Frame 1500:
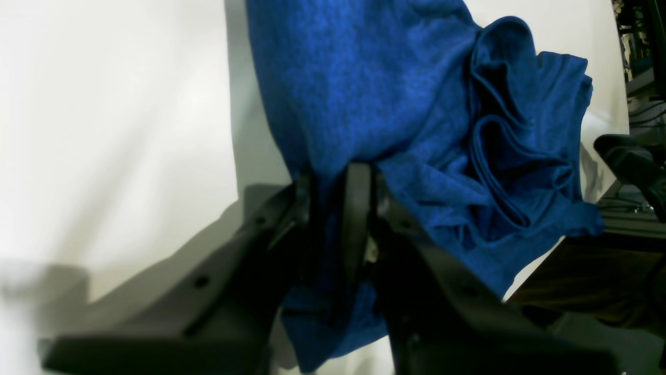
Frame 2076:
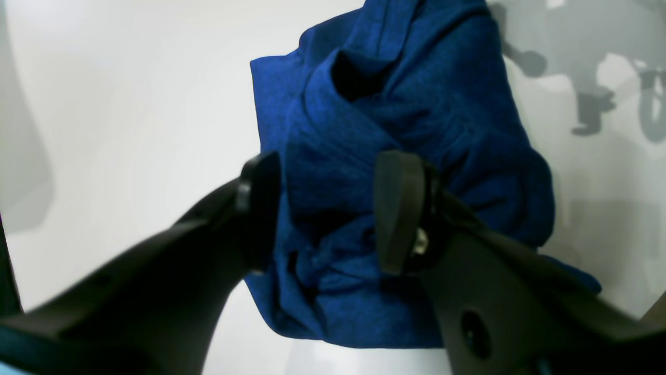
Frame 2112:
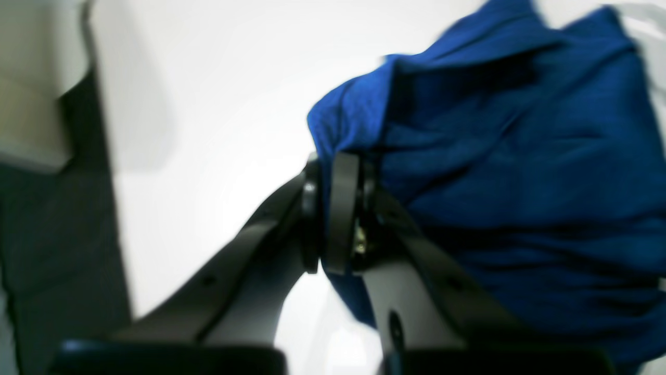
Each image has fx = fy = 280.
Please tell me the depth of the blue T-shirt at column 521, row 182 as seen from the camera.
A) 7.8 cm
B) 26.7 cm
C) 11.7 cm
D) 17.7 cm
D

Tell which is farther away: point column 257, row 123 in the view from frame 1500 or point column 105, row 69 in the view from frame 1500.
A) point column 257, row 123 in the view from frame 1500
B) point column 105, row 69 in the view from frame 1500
A

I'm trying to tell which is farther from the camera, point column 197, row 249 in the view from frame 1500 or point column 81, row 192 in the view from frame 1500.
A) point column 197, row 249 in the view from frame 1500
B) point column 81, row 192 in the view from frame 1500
A

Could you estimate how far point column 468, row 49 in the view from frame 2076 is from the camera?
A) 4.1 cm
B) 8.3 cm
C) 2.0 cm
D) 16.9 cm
D

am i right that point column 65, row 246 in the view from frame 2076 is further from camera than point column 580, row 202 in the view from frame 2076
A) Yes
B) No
A

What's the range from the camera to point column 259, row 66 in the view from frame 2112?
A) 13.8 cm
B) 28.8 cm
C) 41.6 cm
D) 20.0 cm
B

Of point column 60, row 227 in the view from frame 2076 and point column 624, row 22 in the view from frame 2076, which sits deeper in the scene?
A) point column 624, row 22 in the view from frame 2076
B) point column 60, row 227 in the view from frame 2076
B

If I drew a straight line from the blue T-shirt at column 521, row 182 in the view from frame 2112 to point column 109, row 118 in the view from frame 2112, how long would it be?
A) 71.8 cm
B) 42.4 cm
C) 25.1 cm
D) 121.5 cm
B

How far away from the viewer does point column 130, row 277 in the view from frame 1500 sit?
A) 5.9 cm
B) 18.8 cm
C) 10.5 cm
C

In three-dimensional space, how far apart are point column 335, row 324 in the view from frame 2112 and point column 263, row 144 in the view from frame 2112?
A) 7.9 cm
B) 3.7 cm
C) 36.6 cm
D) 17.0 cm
D

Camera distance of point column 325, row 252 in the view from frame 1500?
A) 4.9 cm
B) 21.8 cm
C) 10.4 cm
C

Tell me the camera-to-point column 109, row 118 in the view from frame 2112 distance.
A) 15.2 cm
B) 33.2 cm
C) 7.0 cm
B

